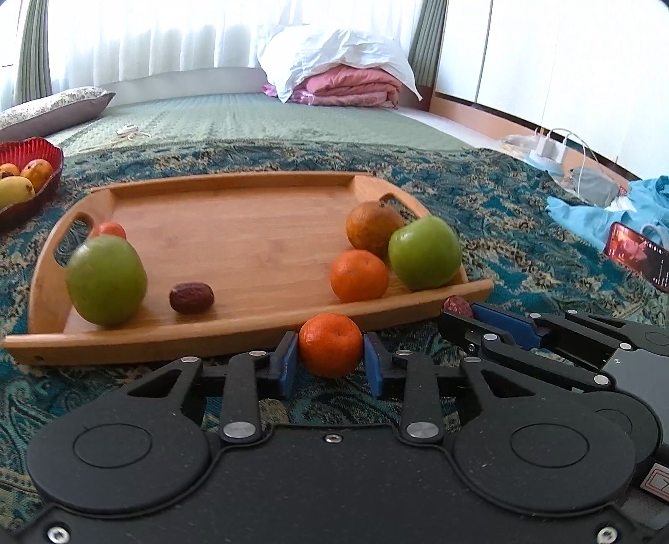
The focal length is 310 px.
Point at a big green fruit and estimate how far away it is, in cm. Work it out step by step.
Location: (423, 250)
Opposite edges: (411, 222), (440, 286)
Size in the image = √((440 − 411)² + (286 − 222)²) = 70 px
Physical size ≈ 5.3 cm
Depth = focal length × physical size / size in the image = 310 × 5.3 / 70 = 23.5 cm
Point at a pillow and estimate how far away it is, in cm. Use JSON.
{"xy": [298, 53], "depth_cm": 113.0}
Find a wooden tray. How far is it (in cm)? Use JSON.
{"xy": [263, 237], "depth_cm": 28.5}
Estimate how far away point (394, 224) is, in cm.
26.1
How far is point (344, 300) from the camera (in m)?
0.216
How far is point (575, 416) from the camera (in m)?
0.052
